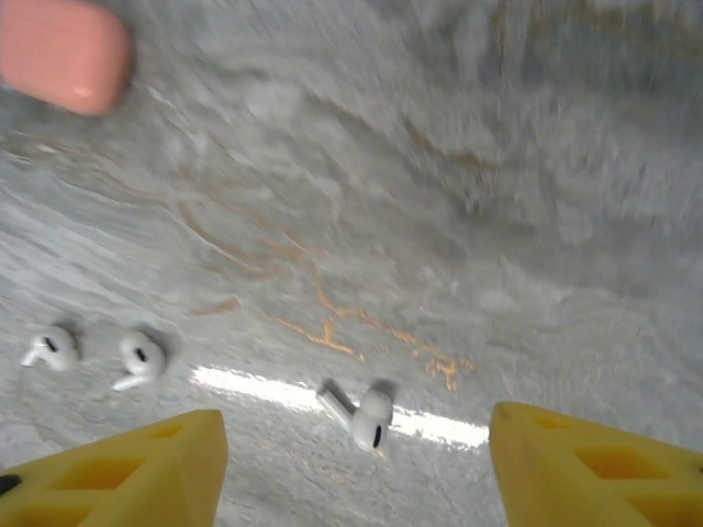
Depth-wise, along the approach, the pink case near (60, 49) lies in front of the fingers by 12 centimetres.
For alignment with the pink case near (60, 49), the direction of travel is left.
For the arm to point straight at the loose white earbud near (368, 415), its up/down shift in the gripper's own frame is 6 centimetres down.
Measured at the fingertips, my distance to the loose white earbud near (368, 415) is 8 centimetres.
